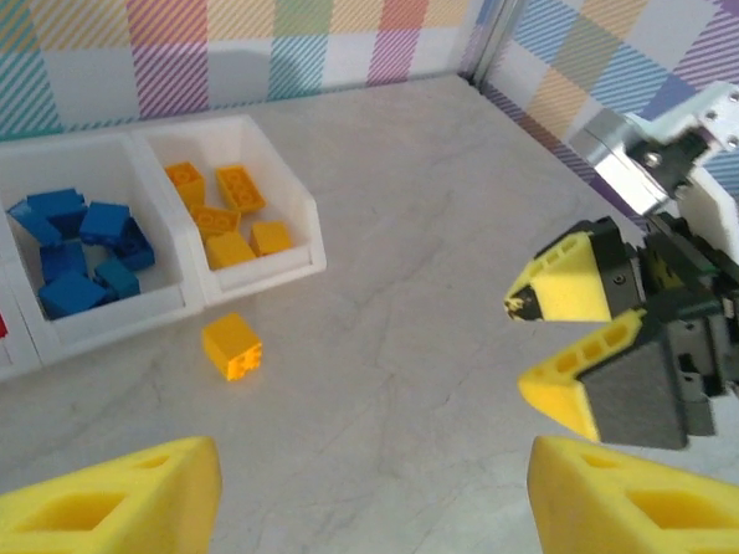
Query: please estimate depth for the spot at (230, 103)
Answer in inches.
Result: Around 26.2 inches.
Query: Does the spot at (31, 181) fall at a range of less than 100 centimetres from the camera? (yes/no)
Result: yes
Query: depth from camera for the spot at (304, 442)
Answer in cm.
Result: Close to 38.5 centimetres.
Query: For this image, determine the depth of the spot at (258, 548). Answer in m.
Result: 0.330 metres or so.
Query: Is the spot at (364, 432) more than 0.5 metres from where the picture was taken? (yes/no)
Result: no
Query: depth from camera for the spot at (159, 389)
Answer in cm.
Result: The spot at (159, 389) sits about 38.3 centimetres away.
